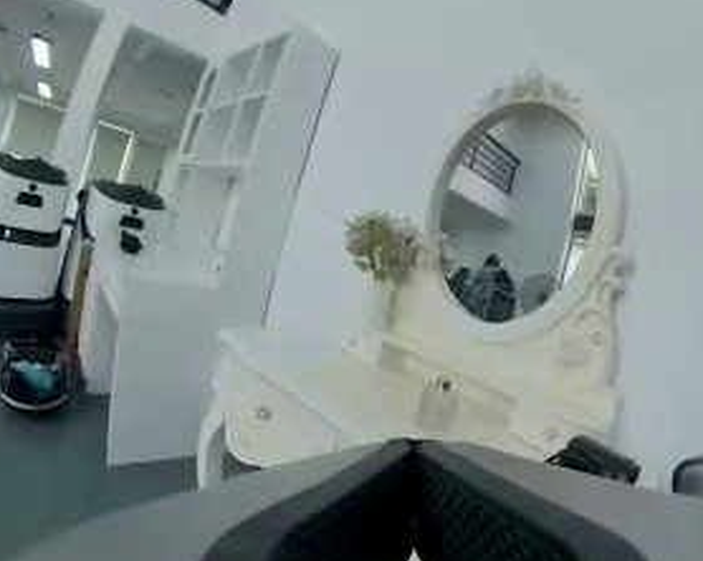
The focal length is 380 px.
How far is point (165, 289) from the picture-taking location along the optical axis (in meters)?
1.374

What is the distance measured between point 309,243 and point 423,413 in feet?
3.183

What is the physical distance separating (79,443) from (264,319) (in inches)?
37.15

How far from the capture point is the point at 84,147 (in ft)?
8.596

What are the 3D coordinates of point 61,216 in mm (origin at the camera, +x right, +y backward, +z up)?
(-1884, -2207, 393)

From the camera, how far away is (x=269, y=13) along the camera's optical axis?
230.8 centimetres

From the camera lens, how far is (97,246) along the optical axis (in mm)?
1895

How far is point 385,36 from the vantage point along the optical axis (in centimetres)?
135.5

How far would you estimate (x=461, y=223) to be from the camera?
1.001m

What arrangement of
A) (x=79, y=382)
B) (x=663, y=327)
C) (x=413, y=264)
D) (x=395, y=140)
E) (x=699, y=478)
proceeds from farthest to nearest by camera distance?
1. (x=79, y=382)
2. (x=395, y=140)
3. (x=413, y=264)
4. (x=663, y=327)
5. (x=699, y=478)

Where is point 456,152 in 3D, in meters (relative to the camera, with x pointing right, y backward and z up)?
(0.290, -1.006, 0.361)

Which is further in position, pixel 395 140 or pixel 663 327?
pixel 395 140

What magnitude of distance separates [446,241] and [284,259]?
809 mm

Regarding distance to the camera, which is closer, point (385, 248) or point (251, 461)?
point (251, 461)

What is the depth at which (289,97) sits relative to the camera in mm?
1494

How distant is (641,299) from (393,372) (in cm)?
61.0

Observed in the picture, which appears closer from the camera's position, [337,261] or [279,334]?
[279,334]

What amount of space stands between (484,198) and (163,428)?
1480mm

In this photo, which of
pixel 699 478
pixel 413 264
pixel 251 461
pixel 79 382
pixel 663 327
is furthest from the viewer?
pixel 79 382

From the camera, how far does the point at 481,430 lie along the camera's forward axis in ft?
2.293

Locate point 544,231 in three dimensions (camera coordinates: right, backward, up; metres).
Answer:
(0.455, -0.822, 0.116)

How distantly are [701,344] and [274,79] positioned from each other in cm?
162.9

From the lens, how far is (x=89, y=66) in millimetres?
2469
